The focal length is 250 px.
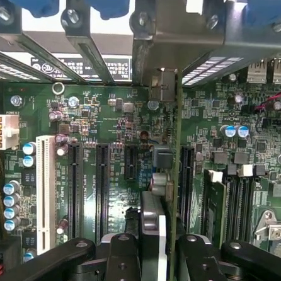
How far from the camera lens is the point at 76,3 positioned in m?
0.069

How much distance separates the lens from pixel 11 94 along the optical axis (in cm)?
17.8

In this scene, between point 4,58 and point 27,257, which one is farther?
point 27,257

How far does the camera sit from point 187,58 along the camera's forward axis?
0.095 metres

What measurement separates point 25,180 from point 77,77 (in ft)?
0.281

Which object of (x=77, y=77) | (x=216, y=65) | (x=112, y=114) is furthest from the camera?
(x=112, y=114)

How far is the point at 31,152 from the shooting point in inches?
6.91

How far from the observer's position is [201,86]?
0.182 m

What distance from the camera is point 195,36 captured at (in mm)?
75

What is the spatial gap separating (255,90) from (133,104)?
0.090 meters

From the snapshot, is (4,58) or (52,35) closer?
(52,35)

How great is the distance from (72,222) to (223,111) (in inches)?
5.52

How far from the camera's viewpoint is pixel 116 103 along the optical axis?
18.1cm

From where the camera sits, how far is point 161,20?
7.3cm

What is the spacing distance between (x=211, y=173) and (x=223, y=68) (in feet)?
0.276

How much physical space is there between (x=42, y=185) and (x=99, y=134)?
5.4 cm

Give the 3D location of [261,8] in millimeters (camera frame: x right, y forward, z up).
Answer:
(32, 64, 34)

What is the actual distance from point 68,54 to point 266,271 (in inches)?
4.25

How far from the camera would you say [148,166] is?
0.186m

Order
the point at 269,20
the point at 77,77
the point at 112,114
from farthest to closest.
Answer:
the point at 112,114, the point at 77,77, the point at 269,20

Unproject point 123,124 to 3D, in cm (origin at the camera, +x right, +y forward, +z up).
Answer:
(-1.3, 18.3, 1.2)

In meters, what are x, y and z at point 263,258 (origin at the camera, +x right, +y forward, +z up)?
(0.045, 0.090, -0.043)
